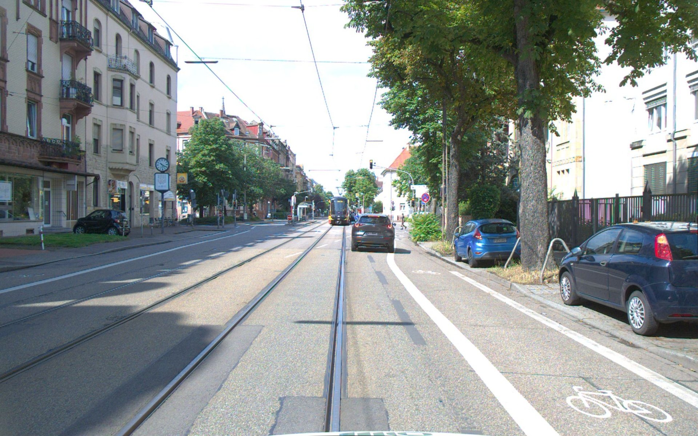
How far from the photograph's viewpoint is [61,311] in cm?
924

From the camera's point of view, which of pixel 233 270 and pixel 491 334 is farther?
pixel 233 270

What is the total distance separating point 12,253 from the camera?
2116 centimetres

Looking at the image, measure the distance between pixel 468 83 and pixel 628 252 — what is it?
16099 mm

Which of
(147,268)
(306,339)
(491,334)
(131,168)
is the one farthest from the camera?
(131,168)

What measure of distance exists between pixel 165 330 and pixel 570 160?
35.5 m

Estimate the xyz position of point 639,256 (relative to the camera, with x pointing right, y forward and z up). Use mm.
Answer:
(4099, 8443, -577)

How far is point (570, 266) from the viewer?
10.7 meters

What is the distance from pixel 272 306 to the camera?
960cm

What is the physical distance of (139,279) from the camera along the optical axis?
13692 mm

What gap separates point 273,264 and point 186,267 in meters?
2.57

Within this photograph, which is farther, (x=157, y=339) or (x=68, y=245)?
(x=68, y=245)

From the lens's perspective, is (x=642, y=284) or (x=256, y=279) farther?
(x=256, y=279)

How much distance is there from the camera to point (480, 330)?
800cm

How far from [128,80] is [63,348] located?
4044 cm

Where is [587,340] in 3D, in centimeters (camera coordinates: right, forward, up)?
(304, 766, -157)

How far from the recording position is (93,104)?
3979cm

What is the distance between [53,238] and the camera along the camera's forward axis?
27970 millimetres

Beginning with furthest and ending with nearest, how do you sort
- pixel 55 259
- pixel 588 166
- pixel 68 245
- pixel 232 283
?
1. pixel 588 166
2. pixel 68 245
3. pixel 55 259
4. pixel 232 283

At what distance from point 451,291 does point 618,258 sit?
4.05 metres

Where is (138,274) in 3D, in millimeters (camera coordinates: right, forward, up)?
(-5430, 14756, -1442)

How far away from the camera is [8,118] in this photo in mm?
29877

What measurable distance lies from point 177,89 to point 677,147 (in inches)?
1877
